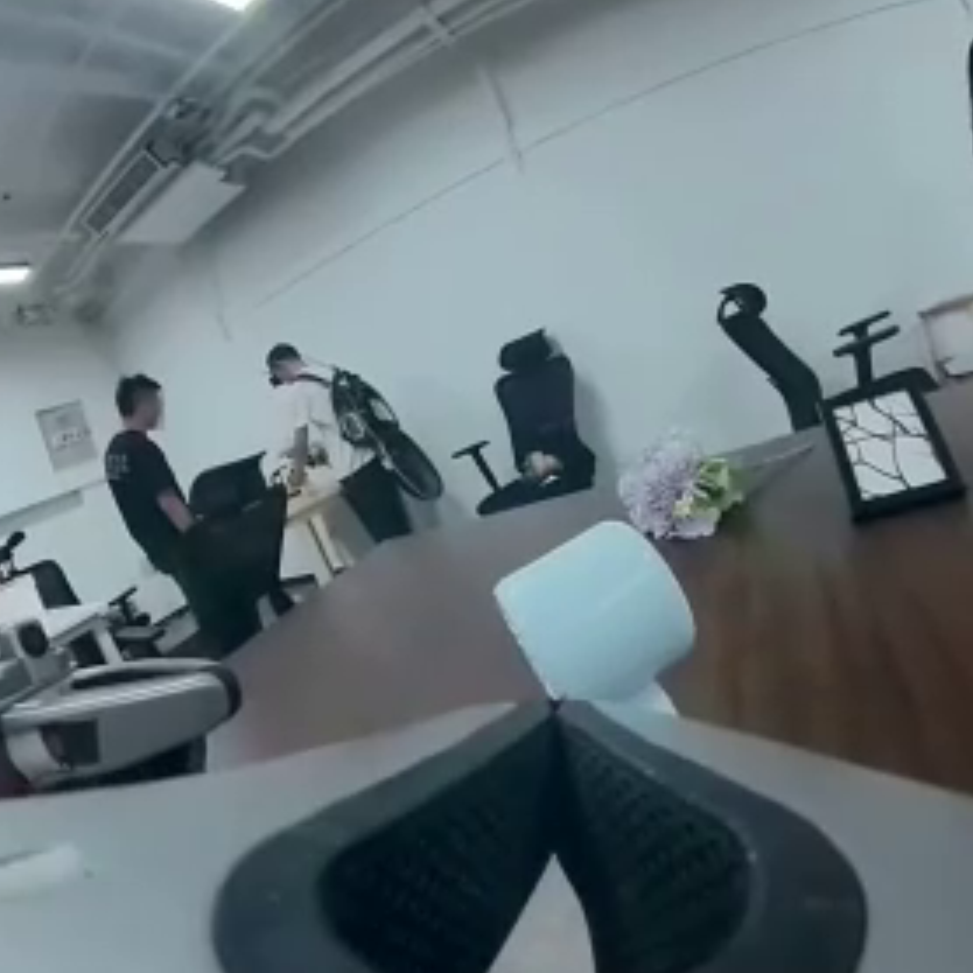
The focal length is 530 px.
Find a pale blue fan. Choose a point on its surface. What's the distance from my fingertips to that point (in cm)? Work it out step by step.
Where the fingertips would meet: at (526, 693), depth ≈ 10.7 cm
Pale blue fan: at (600, 607), depth ≈ 17.4 cm
Forward = object depth − fingertip depth = 17.4 − 10.7 = 6.7 cm
Right of the fingertips ≈ 2.1 cm
Down from the fingertips ≈ 0.2 cm
Straight-line distance = √(forward² + right² + down²) = √(6.7² + 2.1² + 0.2²) = 7.0 cm
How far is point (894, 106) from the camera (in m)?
2.046
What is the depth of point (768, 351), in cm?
207.8
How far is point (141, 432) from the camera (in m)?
2.146
